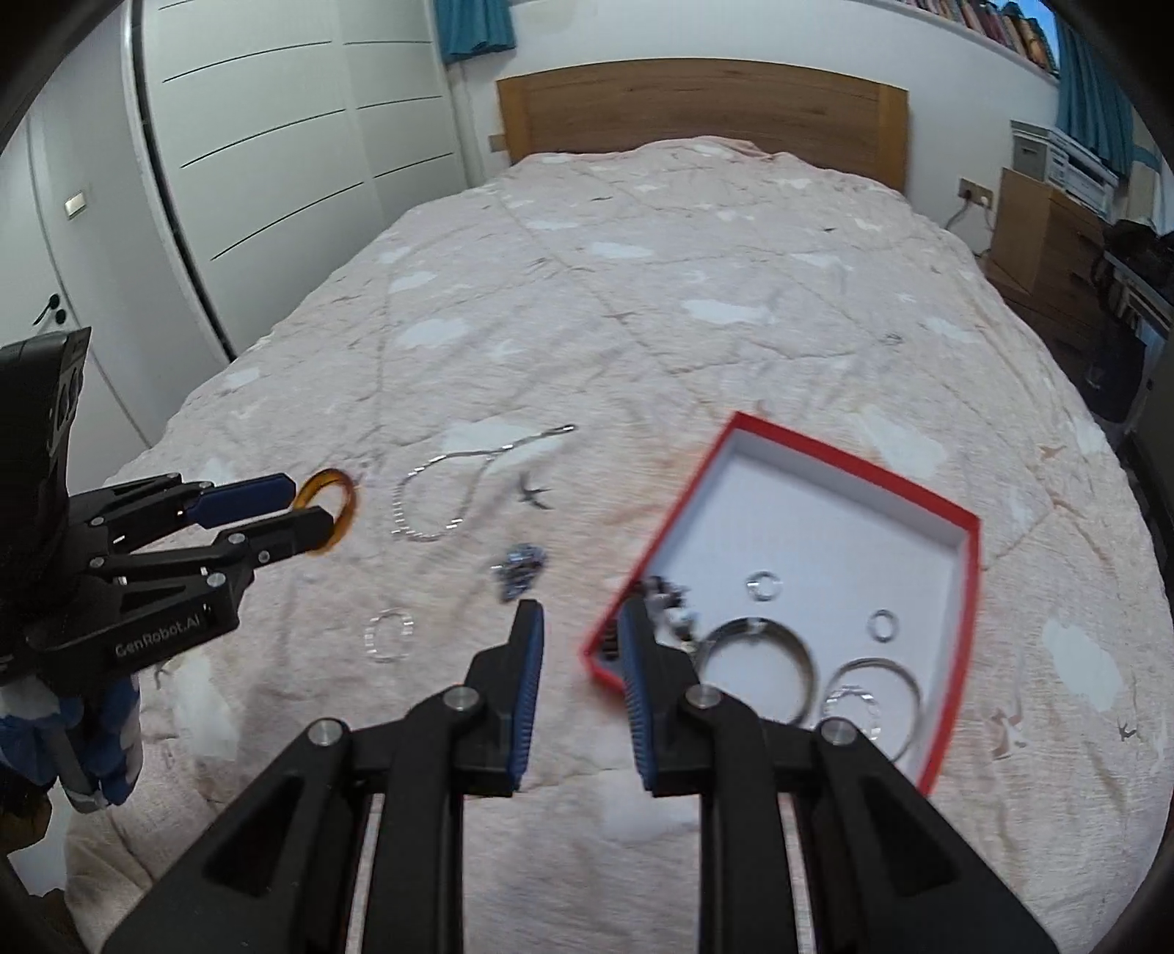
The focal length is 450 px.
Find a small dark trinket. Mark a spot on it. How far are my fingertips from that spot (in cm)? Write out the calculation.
Where the fingertips would meet: at (584, 618), depth: about 12.9 cm
Small dark trinket: at (519, 566), depth: about 29.1 cm
Forward = object depth - fingertip depth = 29.1 - 12.9 = 16.2 cm
Right of the fingertips: about -4.1 cm
Down from the fingertips: about 1.0 cm
Distance = sqrt(forward^2 + right^2 + down^2) = sqrt(16.2^2 + (-4.1)^2 + 1.0^2) = 16.7 cm
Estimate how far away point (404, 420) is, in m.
0.408
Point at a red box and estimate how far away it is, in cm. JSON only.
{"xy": [947, 507], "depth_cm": 23.5}
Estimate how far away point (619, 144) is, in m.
1.313
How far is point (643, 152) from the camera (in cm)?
109.0
